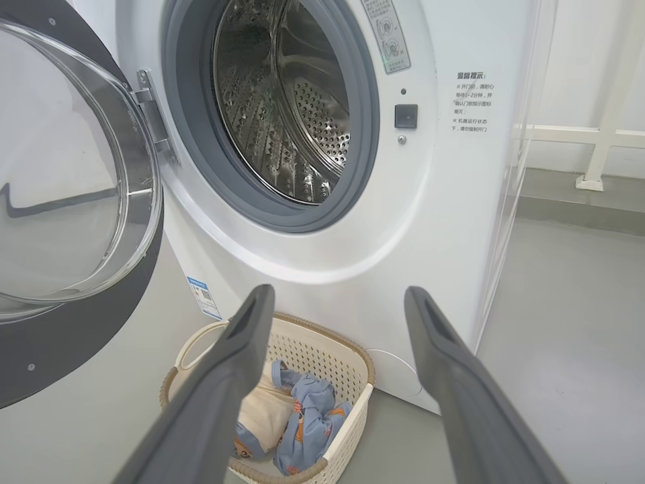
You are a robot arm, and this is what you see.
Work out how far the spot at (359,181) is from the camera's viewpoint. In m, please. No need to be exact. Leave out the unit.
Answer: 0.37
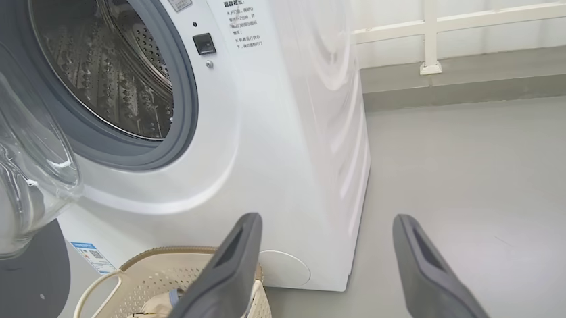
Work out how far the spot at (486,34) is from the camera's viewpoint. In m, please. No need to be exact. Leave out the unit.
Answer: 1.08
